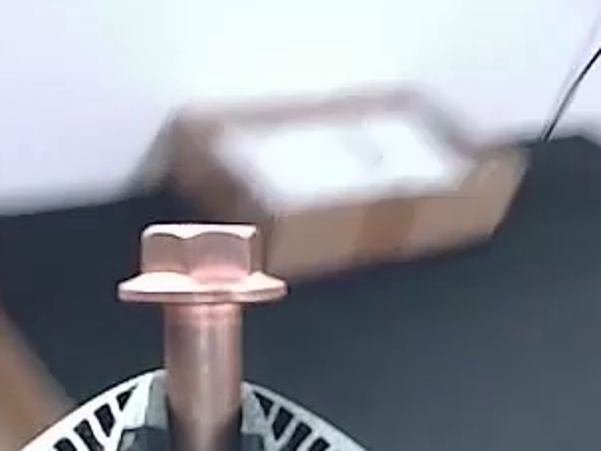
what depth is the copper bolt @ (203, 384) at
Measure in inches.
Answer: 4.8 in
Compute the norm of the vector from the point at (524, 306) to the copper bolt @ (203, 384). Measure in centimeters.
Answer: 51.4 cm
